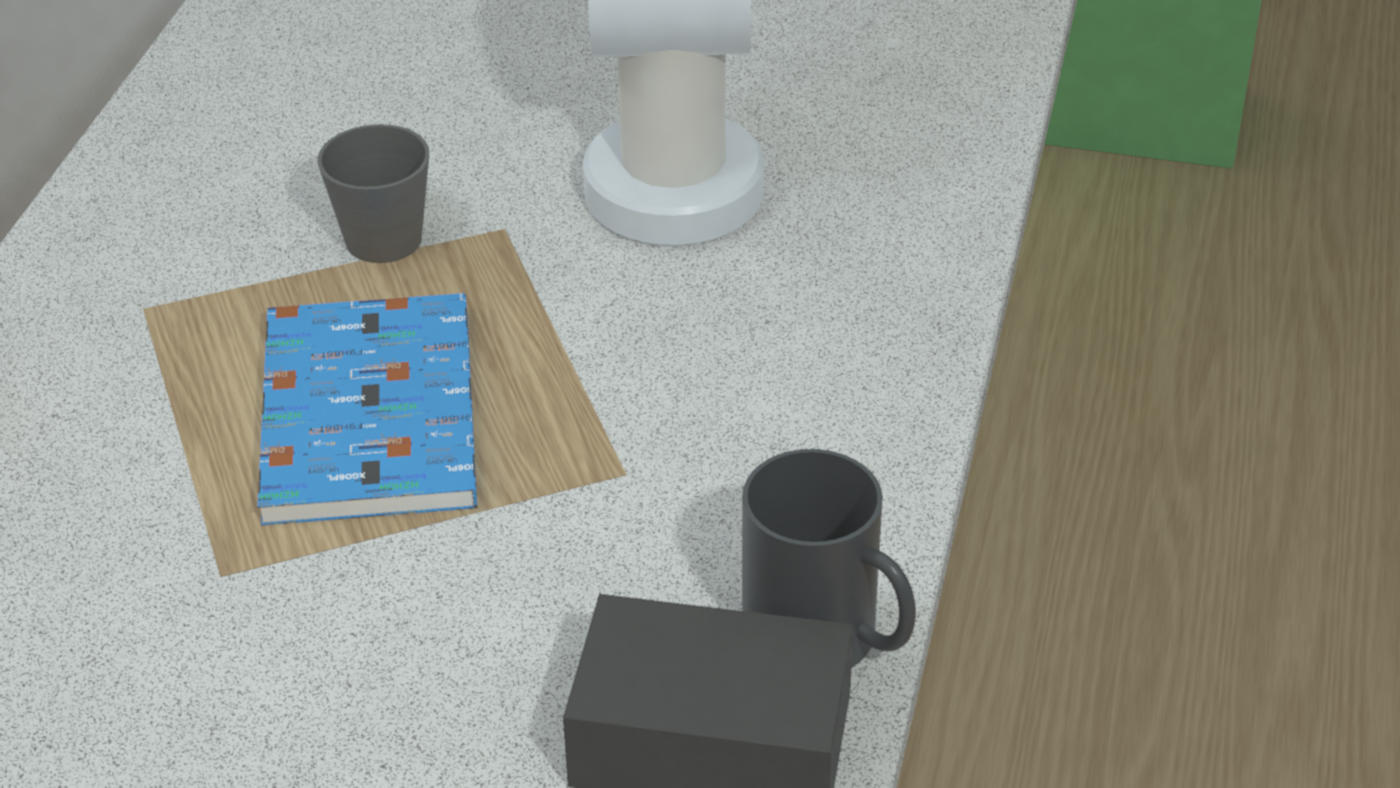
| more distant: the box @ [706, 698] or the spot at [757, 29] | the spot at [757, 29] |
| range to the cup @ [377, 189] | 1.67 m |
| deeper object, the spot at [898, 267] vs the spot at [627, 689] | the spot at [898, 267] |
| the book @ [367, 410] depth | 1.58 m |
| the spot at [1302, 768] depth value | 2.57 m |
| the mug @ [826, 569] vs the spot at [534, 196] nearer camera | the mug @ [826, 569] |
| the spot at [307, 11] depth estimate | 1.99 m |
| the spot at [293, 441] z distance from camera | 1.55 m |
